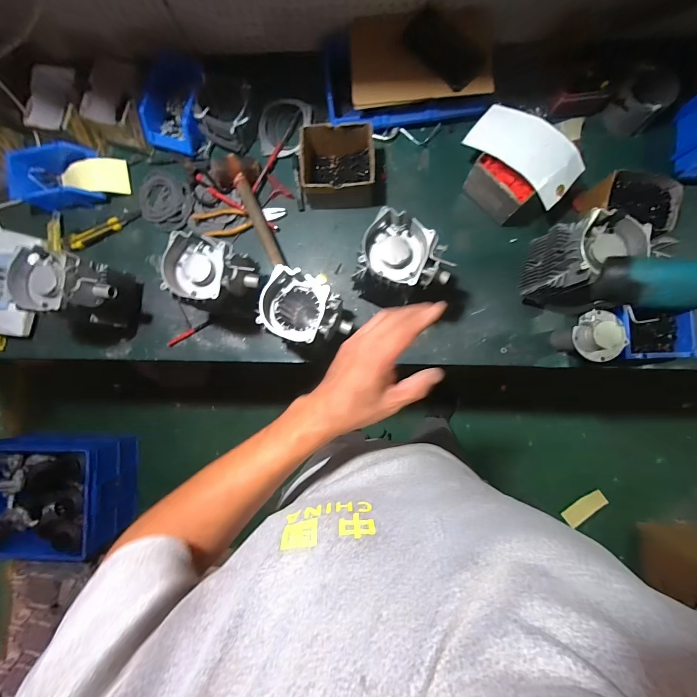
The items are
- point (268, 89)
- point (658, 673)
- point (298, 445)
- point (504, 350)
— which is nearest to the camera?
point (658, 673)

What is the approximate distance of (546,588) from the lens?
0.190 metres

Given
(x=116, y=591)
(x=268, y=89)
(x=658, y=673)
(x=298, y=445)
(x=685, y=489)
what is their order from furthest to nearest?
(x=685, y=489), (x=268, y=89), (x=298, y=445), (x=116, y=591), (x=658, y=673)

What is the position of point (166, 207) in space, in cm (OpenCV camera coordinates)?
(-44.1, -34.1, 77.0)

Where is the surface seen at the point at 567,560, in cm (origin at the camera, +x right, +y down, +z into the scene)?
(15.0, 14.4, 21.7)

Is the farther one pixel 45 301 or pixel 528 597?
pixel 45 301

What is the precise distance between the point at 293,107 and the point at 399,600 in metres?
0.941

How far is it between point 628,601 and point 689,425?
1609 millimetres

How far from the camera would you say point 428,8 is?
672 millimetres

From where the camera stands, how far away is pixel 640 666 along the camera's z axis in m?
0.157

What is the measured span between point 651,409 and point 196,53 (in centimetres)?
200.0

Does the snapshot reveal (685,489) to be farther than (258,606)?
Yes

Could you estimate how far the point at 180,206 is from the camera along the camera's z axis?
30.12 inches

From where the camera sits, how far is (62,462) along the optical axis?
1.383 metres

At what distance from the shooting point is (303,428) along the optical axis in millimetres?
318

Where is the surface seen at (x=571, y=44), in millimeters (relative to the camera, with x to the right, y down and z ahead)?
(497, -677, 709)

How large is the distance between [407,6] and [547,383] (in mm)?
1318

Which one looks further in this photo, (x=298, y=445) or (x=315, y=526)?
(x=298, y=445)

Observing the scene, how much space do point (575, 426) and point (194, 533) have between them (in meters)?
1.515

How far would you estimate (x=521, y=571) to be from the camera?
204 mm

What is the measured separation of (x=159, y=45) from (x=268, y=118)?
261 millimetres

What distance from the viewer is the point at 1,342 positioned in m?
0.769

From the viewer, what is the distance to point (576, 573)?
209 mm
